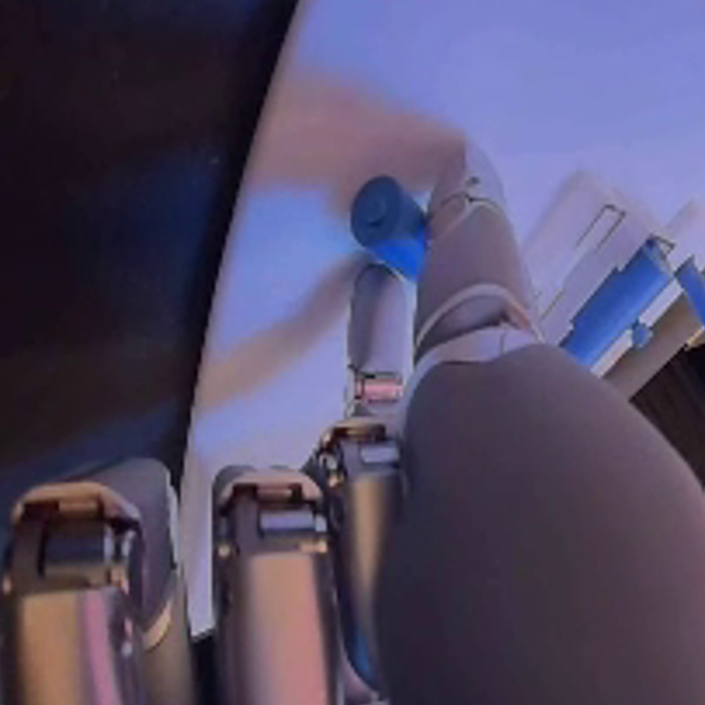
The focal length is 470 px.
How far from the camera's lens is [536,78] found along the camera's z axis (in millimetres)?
102

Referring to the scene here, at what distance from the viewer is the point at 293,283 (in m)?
0.118

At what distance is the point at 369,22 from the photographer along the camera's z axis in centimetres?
7.8

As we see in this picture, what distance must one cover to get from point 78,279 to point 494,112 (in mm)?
98

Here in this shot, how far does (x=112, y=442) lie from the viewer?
0.418ft

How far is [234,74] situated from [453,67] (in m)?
0.044

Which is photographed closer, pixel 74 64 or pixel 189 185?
pixel 74 64

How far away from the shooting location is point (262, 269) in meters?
0.109

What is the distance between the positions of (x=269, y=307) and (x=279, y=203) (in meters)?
0.027

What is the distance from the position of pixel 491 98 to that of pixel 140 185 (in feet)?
0.255

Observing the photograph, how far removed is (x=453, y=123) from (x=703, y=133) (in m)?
0.138

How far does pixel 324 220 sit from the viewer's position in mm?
108

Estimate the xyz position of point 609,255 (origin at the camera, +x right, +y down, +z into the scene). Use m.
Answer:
(0.096, -0.032, 0.158)

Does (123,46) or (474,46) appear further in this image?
(474,46)

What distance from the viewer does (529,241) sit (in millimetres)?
156

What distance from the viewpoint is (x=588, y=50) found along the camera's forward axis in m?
0.102

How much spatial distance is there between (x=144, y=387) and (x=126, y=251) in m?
0.038

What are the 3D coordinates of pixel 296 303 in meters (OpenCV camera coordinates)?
(-0.015, -0.010, 0.123)

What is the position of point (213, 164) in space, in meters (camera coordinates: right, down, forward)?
(-0.028, -0.030, 0.091)

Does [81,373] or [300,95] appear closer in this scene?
[300,95]

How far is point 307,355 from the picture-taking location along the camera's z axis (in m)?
0.141
